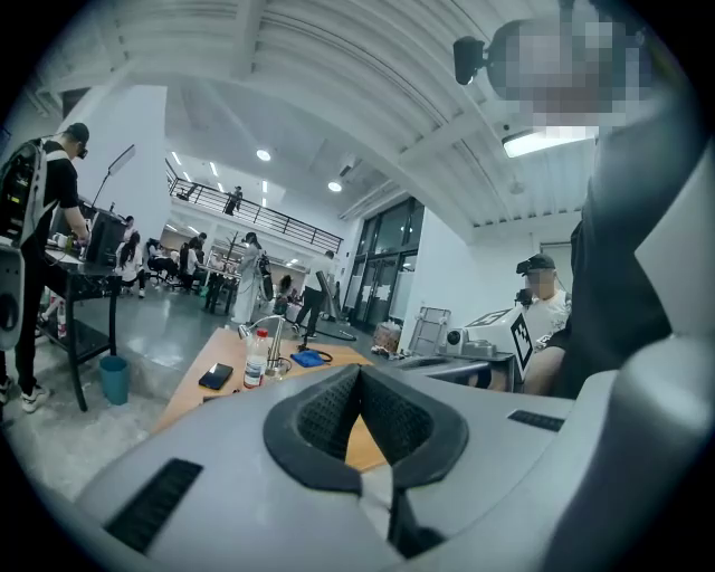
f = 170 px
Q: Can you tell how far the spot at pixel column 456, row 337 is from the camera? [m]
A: 0.19 m, roughly.
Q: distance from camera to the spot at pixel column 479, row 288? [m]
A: 2.32 m.
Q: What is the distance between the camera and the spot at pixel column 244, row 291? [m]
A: About 2.44 m from the camera.
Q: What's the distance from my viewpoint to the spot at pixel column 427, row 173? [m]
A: It's 1.75 m away.
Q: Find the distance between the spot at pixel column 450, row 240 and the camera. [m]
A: I'd estimate 2.93 m.
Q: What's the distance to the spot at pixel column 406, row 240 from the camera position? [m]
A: Close to 4.32 m.
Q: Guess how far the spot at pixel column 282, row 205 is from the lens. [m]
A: 5.12 m or so.
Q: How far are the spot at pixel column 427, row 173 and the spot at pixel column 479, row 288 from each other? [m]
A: Somewhere around 1.87 m.
